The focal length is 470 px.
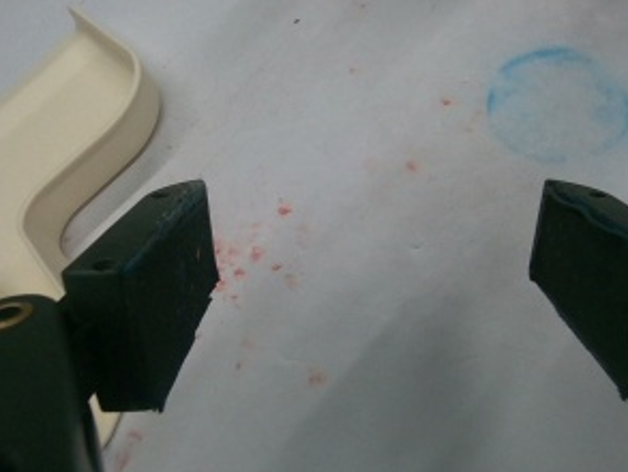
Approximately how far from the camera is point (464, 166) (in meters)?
0.149

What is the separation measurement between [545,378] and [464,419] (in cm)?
2.3

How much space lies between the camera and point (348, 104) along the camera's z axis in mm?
176

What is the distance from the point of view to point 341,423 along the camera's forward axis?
125 mm

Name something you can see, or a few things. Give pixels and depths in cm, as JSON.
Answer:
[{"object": "dustpan", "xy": [5, 198], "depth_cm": 20.7}]

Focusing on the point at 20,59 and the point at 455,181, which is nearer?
the point at 455,181

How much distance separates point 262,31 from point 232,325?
135mm

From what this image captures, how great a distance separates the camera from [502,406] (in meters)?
0.115

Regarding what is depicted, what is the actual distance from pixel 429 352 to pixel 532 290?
3.4 cm

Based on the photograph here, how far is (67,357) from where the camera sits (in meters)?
0.066

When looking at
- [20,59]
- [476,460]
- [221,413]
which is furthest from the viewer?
[20,59]

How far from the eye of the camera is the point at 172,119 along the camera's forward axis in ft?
0.659

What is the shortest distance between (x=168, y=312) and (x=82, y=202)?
121 millimetres

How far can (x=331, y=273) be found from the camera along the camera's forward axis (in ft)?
0.480

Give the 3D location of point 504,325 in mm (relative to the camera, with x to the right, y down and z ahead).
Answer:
(52, 24, 124)

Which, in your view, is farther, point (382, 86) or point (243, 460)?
point (382, 86)

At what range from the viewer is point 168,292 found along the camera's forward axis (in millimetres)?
88

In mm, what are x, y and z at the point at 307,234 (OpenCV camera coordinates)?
(-2, 0, 155)
